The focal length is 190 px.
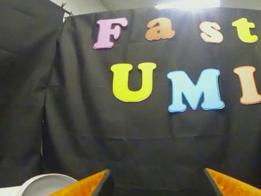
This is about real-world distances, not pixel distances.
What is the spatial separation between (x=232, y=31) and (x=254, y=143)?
3.270 feet

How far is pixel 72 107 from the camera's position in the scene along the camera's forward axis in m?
1.279

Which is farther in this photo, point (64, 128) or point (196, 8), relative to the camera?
point (196, 8)

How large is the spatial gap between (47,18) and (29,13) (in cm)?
22.8

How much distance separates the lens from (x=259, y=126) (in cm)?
93.2

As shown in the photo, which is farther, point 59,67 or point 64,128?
point 59,67

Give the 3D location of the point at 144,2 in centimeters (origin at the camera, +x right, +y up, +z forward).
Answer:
(19.3, 210.3, 318.6)

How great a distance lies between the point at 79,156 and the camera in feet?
3.887

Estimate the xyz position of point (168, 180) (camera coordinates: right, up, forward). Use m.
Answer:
(0.199, -0.557, 0.992)

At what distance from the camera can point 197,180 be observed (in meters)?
0.939

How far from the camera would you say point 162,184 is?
99.4cm

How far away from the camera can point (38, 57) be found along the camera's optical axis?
53.31 inches

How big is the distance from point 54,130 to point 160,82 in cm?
82.1

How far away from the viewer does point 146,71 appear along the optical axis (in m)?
1.294

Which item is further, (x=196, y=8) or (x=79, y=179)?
(x=196, y=8)

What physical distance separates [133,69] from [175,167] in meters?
0.800

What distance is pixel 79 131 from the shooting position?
1228mm

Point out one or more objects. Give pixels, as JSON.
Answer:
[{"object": "white tank", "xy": [2, 194]}, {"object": "rounded white lid", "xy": [45, 185]}]
